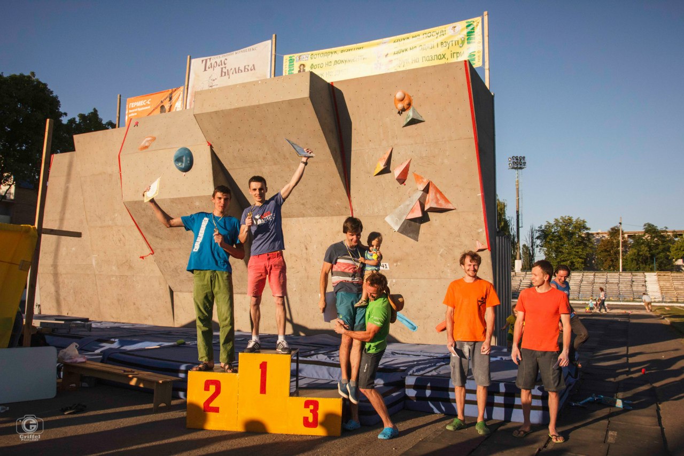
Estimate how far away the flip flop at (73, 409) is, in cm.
502.3
